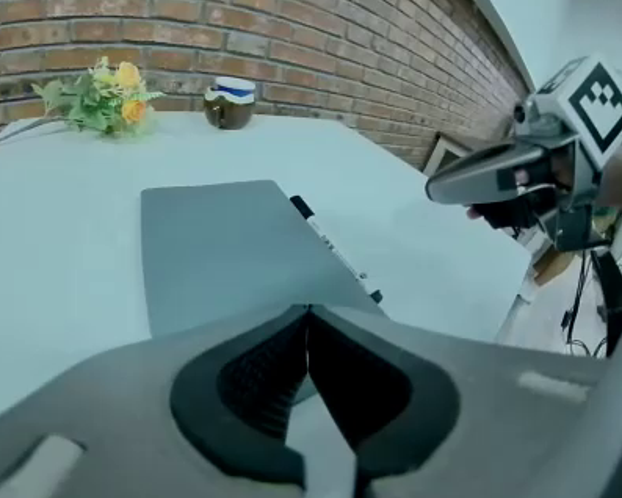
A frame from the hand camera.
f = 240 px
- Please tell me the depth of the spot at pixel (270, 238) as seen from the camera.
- Its depth is about 8 in.
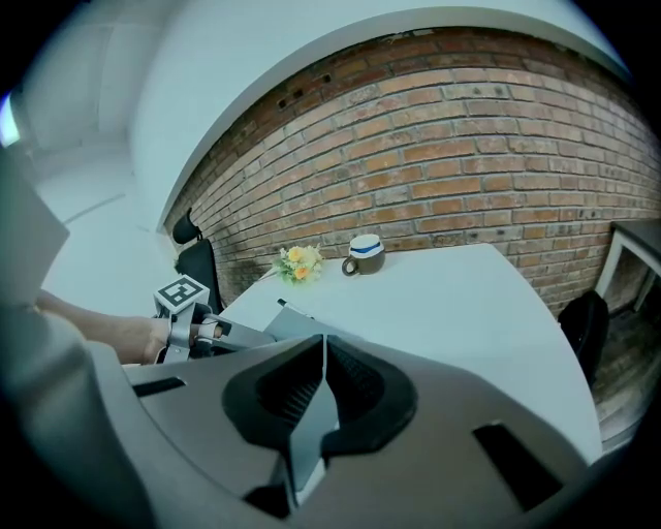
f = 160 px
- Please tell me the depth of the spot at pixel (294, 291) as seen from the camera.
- Its depth is about 17 in.
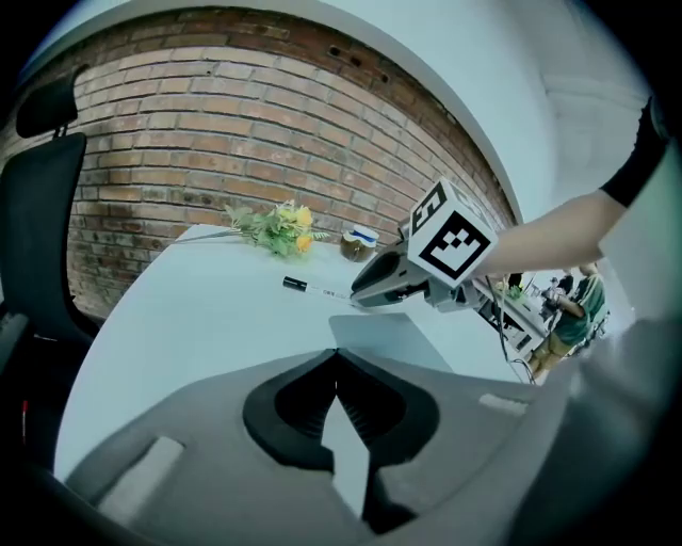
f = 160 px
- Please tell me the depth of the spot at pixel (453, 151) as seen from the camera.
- Its depth is about 22 in.
